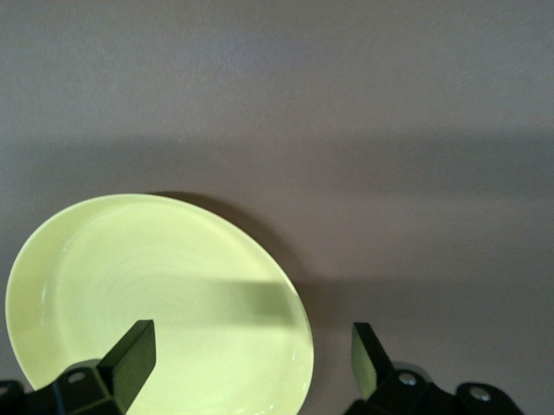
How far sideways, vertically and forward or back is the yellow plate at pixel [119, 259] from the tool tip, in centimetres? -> Left 8.3 centimeters, up 2.6 centimeters, forward 3.7 centimeters.
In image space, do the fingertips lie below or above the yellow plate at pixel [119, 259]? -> Below.
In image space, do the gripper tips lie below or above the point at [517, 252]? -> Below.
